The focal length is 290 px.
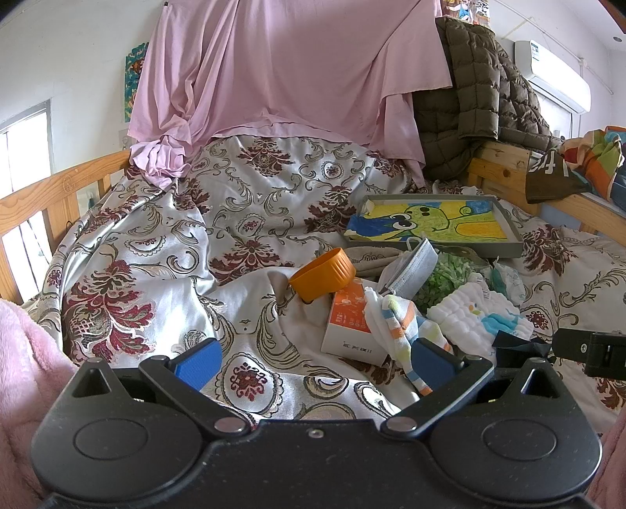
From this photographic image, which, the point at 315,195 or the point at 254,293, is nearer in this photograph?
the point at 254,293

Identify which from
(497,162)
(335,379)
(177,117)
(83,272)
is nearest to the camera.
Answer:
(335,379)

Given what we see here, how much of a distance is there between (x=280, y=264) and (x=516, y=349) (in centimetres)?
39.7

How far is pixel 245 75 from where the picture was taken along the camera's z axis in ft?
3.07

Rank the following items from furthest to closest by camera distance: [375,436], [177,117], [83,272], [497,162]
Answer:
[177,117] > [497,162] > [83,272] > [375,436]

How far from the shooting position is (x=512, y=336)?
28.1 cm

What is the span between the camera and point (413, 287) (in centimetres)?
37.2

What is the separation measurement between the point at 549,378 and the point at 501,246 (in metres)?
0.49

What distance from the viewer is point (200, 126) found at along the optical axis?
0.94m

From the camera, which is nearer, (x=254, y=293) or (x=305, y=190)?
(x=254, y=293)

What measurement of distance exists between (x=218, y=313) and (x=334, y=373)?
0.16m

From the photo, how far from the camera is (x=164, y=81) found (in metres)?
0.89

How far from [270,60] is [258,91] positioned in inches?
5.81

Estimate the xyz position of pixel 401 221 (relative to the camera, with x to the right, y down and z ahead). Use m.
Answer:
(0.201, -0.117, 0.670)

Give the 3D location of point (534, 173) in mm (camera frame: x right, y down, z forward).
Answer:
(566, -251, 572)

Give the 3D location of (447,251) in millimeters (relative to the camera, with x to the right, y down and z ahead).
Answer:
(230, -34, 481)

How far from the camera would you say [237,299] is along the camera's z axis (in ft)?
1.22

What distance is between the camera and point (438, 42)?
0.71m

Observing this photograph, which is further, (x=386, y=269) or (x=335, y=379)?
(x=386, y=269)

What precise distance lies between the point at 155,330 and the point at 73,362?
0.10 metres

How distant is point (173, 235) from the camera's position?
439 millimetres

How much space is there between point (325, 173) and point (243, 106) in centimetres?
51.4

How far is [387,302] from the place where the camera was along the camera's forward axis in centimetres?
28.5
